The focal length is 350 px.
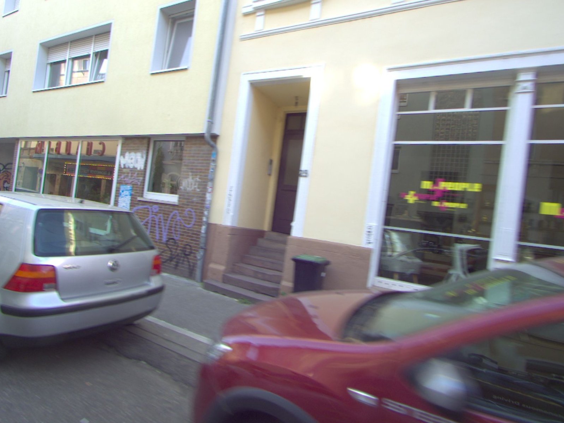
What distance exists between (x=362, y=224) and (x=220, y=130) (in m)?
3.29

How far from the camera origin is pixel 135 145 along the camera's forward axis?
784 centimetres

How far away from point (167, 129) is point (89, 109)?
2941mm

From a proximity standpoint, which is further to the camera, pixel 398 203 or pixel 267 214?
pixel 398 203

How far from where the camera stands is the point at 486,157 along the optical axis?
8863 mm

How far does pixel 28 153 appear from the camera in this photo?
423 inches

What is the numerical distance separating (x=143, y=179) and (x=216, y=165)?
2.15 m

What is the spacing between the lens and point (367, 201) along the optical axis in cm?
540

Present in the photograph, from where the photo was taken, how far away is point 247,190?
6878mm

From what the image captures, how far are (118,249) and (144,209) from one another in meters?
4.62

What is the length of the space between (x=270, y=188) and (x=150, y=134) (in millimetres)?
2861

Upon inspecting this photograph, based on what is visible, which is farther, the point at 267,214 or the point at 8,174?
the point at 8,174

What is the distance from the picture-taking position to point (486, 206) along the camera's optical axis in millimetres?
8895

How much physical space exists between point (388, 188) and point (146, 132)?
17.2 feet

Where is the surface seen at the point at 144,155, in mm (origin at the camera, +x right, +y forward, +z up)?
(-3128, 7750, 1216)

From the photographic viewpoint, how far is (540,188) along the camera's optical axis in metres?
8.44

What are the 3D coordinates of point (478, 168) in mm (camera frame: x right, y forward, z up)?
(4920, 9075, 1024)

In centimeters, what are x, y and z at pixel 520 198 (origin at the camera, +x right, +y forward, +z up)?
(298, 456, 16)

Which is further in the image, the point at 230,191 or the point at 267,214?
the point at 267,214

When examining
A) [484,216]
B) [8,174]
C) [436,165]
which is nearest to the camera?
[484,216]

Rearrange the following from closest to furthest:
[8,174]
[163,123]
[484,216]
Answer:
[163,123], [484,216], [8,174]

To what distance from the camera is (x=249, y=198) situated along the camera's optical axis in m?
6.93

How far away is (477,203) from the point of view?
28.9ft
